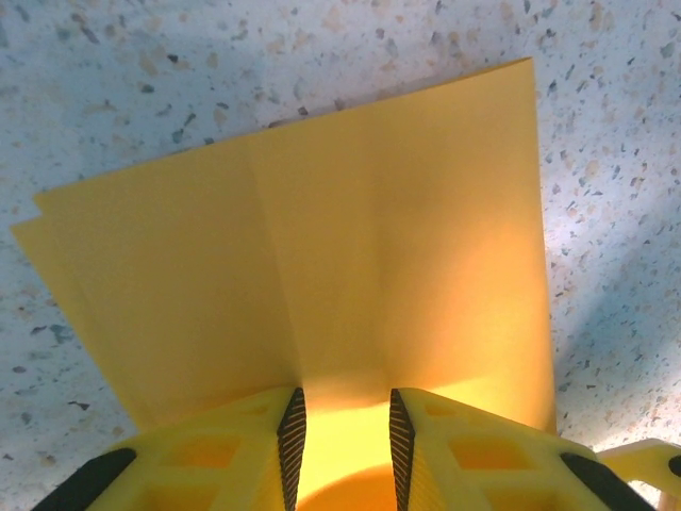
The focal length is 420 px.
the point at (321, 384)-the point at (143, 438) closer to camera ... The point at (143, 438).
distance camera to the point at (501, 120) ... 9 centimeters.
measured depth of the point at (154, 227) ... 7 centimeters.
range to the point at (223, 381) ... 8 centimeters.
